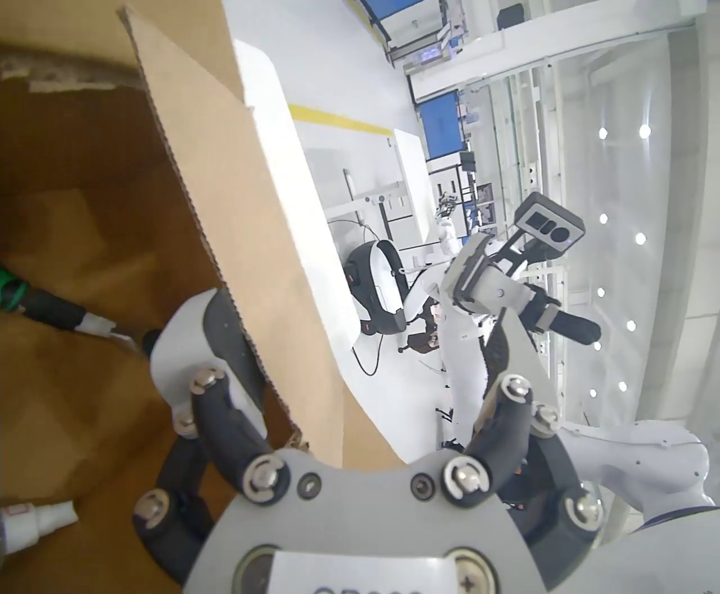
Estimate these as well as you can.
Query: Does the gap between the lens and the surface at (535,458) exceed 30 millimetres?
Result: Yes
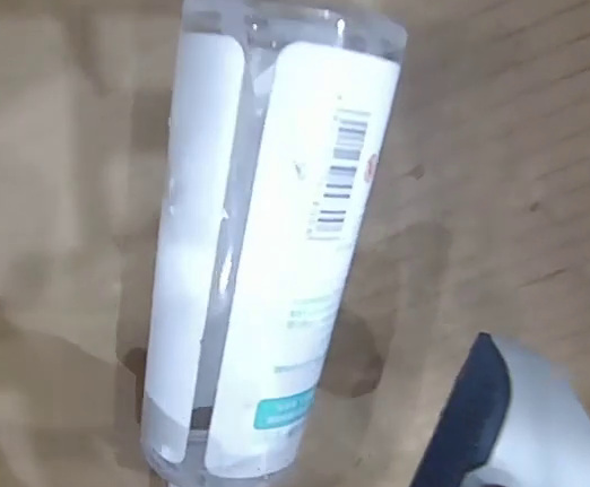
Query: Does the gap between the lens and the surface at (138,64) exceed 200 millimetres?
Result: No
